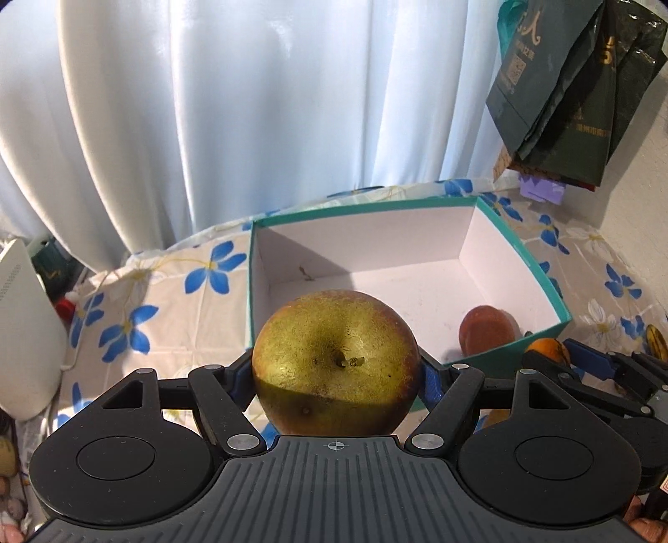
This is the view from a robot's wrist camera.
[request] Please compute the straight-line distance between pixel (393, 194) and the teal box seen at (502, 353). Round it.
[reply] About 37 centimetres.
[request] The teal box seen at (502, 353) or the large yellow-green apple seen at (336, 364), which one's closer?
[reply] The large yellow-green apple.
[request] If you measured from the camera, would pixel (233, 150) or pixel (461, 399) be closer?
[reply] Pixel (461, 399).
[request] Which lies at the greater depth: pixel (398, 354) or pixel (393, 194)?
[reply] Pixel (393, 194).
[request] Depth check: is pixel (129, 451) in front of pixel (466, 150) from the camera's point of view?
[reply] Yes.
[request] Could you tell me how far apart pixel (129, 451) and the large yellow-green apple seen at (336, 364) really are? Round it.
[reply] About 7 centimetres.
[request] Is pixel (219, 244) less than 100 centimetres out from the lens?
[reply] Yes.
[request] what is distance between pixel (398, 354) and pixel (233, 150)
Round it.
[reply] About 43 centimetres.
